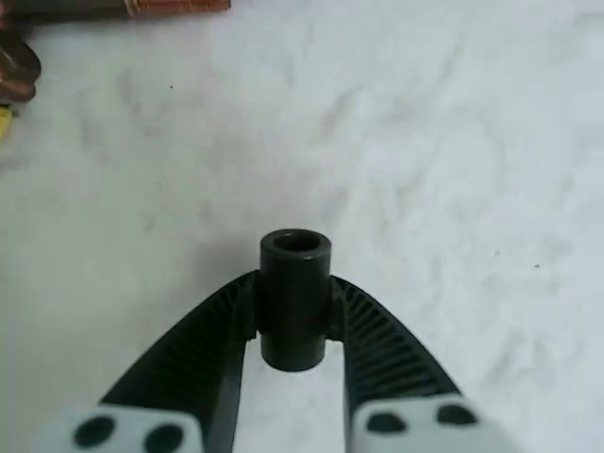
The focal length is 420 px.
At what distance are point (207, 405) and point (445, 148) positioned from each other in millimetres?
112

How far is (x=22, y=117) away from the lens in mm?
141

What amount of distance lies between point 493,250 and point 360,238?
0.046 metres

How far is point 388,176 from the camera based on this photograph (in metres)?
0.147

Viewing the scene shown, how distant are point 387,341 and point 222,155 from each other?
0.083 metres

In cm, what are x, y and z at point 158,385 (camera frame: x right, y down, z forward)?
(-3.1, 3.2, 8.5)

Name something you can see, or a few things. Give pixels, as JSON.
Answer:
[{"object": "copper shank", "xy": [142, 8]}]

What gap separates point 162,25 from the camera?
5.62 inches

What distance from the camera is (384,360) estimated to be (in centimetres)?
9.3

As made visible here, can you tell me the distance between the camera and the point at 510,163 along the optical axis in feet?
0.488

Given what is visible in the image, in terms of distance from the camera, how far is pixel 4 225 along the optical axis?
5.57 inches

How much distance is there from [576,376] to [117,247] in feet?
0.544

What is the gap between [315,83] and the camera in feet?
0.478

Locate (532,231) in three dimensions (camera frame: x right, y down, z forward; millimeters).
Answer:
(77, 2, 150)

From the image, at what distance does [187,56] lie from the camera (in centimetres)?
14.3

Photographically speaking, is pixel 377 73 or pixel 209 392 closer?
pixel 209 392

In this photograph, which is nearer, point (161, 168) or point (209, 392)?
point (209, 392)

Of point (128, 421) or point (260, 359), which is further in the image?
point (260, 359)
